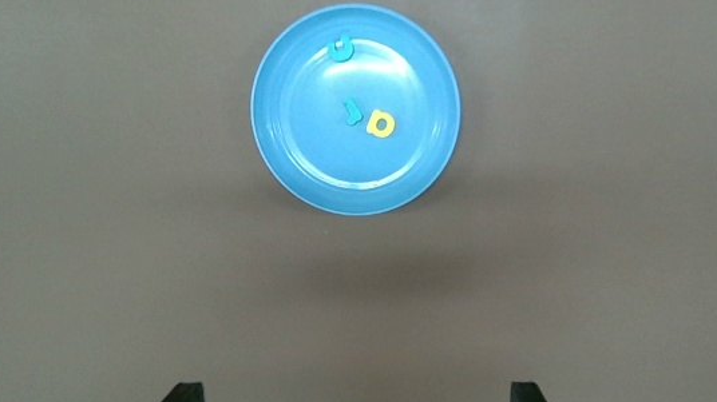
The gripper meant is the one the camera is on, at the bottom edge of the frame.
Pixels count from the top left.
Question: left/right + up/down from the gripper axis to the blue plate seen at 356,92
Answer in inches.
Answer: Shift 1.0 in left and 5.3 in up.

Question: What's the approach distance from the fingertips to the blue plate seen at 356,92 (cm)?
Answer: Still 35.3 cm.

